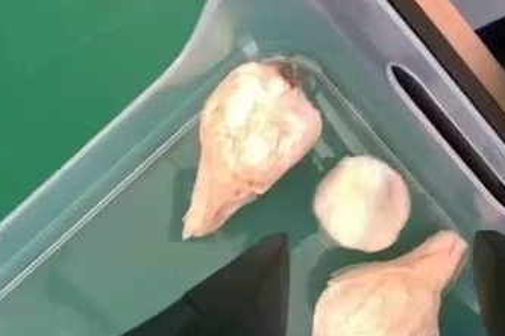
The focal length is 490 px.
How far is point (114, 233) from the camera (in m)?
0.190
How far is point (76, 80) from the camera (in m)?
0.184
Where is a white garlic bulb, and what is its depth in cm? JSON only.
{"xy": [363, 205], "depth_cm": 16.0}
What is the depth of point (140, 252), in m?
0.192
